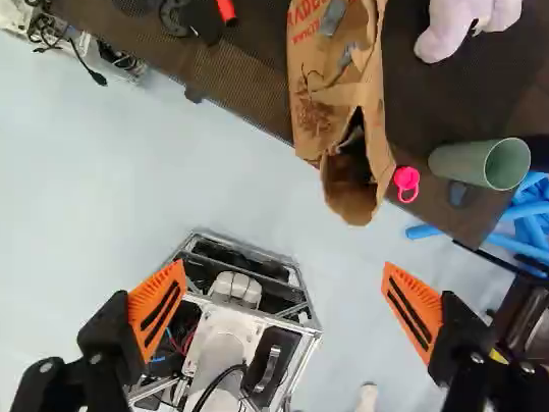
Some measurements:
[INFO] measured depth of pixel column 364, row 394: 1.5 m
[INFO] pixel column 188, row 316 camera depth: 0.8 m
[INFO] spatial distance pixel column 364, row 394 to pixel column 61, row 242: 1.9 m
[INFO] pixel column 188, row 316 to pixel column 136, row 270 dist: 0.6 m
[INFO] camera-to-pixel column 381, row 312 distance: 1.4 m
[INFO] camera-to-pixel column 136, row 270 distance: 1.3 m
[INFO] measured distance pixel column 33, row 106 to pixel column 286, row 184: 1.2 m
